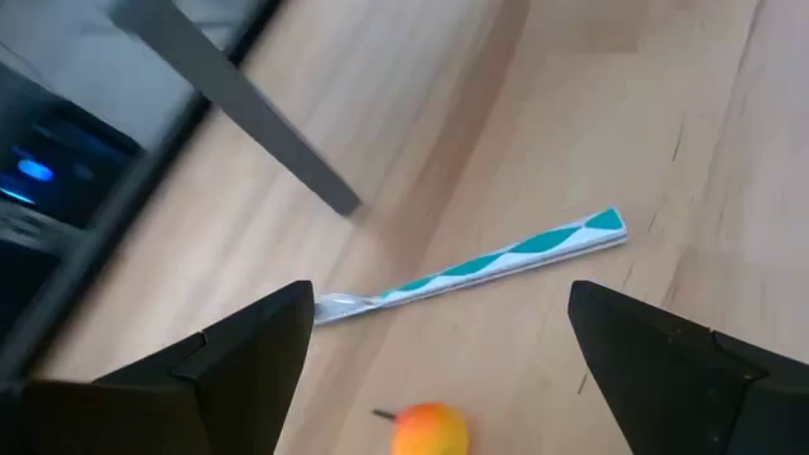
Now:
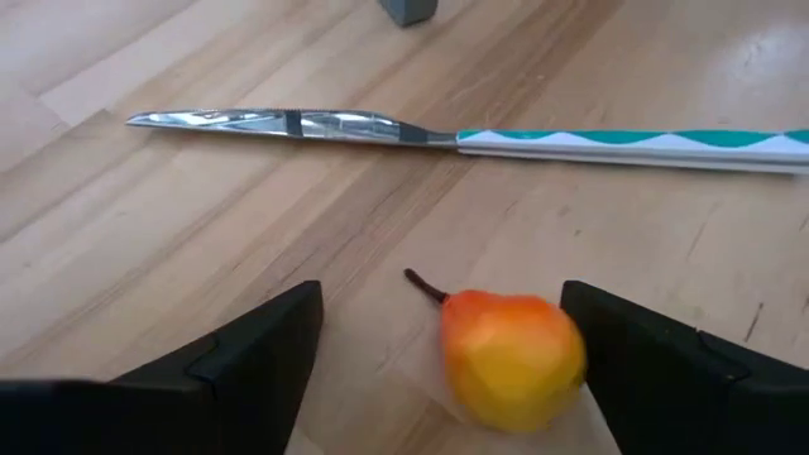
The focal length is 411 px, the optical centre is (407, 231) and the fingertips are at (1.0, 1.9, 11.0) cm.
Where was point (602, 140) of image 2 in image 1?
[463, 274]
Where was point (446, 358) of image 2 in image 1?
out of view
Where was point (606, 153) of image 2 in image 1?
[470, 280]
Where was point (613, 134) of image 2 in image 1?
[470, 266]
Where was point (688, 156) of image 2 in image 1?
[522, 264]
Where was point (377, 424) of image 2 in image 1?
out of view
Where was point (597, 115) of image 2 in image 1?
[472, 242]
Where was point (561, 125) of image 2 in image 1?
[449, 259]
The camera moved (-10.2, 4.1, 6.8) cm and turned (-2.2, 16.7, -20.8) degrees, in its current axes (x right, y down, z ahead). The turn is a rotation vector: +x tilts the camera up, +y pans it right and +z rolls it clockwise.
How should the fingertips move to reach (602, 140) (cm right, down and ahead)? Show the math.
In image 1: (463, 274)
Lens distortion: small
With the camera's turn undone = (463, 274) rotated by (2.2, -16.7, 20.8) degrees = (329, 254)
Disparity in x = 329 − 602 = -273 px
Pixels from centre = 329 − 407 = -78 px
Depth = (focal length × move right − pixels from centre × move ahead) ÷ disparity = (411 × (-10.2) − (-78) × 6.8) ÷ (-273) = (-4192.2 − (-530.4)) ÷ (-273) = -3661.8 ÷ (-273) = 13.4 cm
Right of the camera = (x − centre x) × depth ÷ focal length = (602 − 407) × 13.4 ÷ 411 = 6.4 cm
Down from the camera = (y − centre y) × depth ÷ focal length = (140 − 231) × 13.4 ÷ 411 = -3.0 cm
Offset = (right, down, depth) − fingertips = (6.4, -3.0, 13.4) − (1.0, 1.9, 11.0) = (5.4, -4.9, 2.4) cm
Between the fingers? no
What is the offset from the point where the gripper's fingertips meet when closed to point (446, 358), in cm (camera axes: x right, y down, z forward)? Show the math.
In image 1: out of view, so can't triangulate
Estimated depth ≈ 9.7 cm
Right of the camera = (x − centre x) × depth ÷ focal length = (446 − 407) × 9.7 ÷ 411 = 0.9 cm
Down from the camera = (y − centre y) × depth ÷ focal length = (358 − 231) × 9.7 ÷ 411 = 3.0 cm
Offset = (right, down, depth) − fingertips = (0.9, 3.0, 9.7) − (1.0, 1.9, 11.0) = (-0.1, 1.1, -1.3) cm
Between the fingers? yes
